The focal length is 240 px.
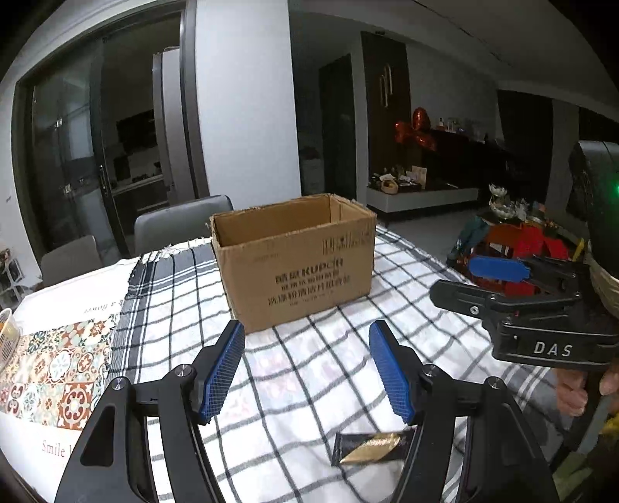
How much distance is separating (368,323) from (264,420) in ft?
0.694

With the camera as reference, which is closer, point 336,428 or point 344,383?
point 336,428

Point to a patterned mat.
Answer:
[54,372]

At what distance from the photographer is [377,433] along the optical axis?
0.640ft

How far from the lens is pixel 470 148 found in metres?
2.618

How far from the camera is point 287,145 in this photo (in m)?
1.365

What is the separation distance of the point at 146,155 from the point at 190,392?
3872mm

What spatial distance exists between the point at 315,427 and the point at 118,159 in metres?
4.079

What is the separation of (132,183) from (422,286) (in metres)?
3.512

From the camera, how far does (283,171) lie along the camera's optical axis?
4.717ft

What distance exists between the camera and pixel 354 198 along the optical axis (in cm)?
297.6

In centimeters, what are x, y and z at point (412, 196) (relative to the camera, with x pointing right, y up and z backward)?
(116.4, 73.5, -237.6)

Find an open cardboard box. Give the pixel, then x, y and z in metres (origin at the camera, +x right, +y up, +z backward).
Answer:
(298, 259), at (-0.011, 0.005, -0.316)

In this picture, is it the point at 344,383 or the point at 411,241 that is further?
the point at 411,241

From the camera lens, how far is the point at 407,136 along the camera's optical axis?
2270 mm

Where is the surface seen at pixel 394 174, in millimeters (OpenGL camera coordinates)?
(1018, 1033, -2510)

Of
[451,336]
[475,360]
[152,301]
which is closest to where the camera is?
[475,360]

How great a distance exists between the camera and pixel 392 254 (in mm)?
534

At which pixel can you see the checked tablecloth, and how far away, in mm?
(294, 368), 294 mm

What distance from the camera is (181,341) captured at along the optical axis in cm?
33.5
